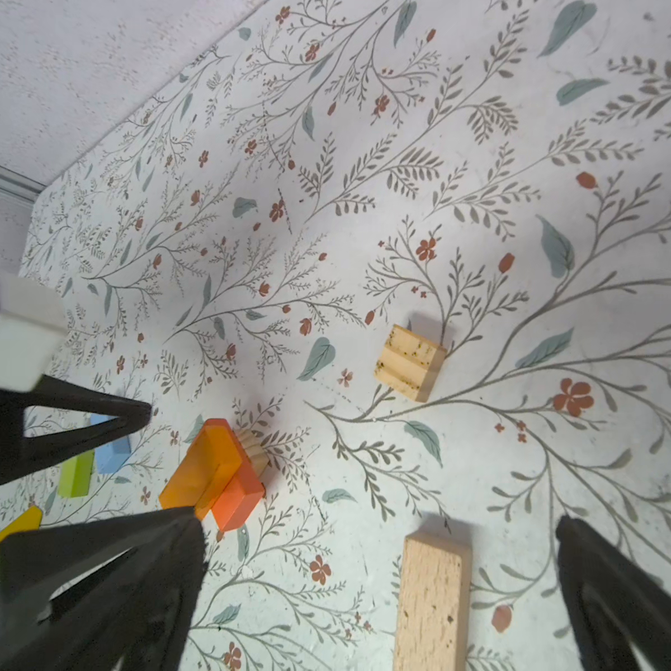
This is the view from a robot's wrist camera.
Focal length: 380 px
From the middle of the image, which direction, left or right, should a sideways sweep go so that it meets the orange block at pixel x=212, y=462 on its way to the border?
left
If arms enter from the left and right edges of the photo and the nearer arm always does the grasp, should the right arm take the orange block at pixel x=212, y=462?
no
